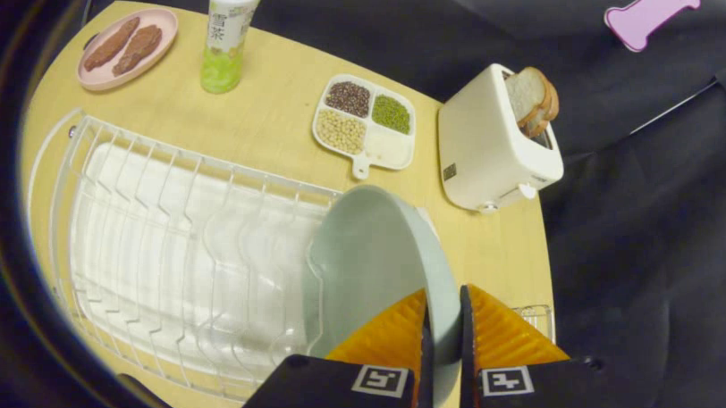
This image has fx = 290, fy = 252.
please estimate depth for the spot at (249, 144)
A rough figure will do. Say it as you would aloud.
Thirty-seven centimetres.
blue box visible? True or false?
False.
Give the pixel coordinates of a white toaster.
(497, 153)
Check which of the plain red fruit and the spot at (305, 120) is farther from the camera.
No plain red fruit in this image.
